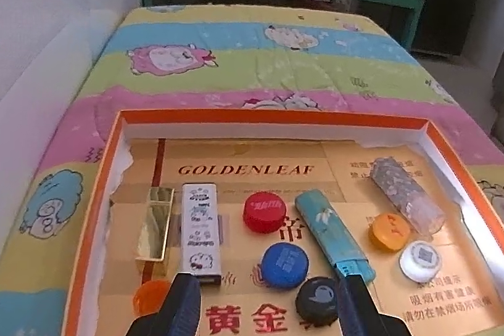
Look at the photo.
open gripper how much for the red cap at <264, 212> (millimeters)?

31 millimeters.

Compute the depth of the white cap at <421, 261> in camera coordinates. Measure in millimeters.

248 millimeters.

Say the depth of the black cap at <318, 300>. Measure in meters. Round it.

0.22 meters.

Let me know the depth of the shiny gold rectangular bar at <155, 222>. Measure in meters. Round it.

0.24 meters.

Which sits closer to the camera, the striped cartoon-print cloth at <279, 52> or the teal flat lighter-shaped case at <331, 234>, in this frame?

The teal flat lighter-shaped case.

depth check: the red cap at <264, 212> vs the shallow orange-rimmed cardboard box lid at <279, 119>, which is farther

The shallow orange-rimmed cardboard box lid.

